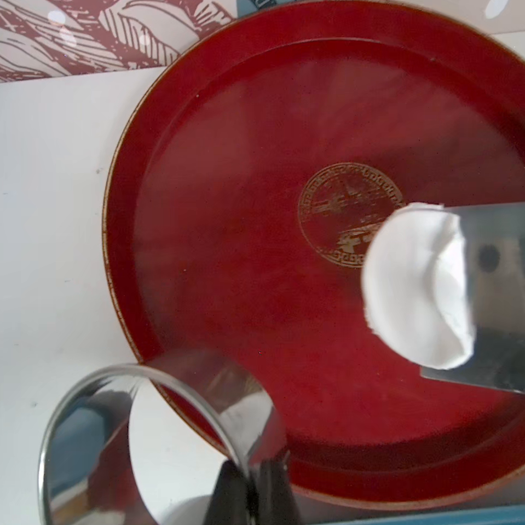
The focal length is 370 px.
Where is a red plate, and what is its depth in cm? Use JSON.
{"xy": [337, 110], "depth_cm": 26.6}
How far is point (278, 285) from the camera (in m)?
0.23
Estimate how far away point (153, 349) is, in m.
0.20
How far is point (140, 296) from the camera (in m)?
0.22
